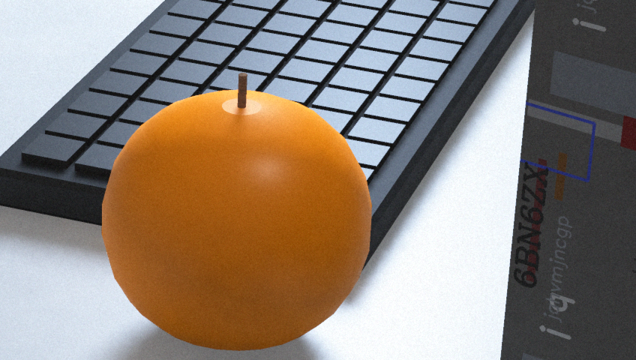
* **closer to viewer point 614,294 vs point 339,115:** point 614,294
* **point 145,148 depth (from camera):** 676 millimetres
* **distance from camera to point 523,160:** 646 millimetres
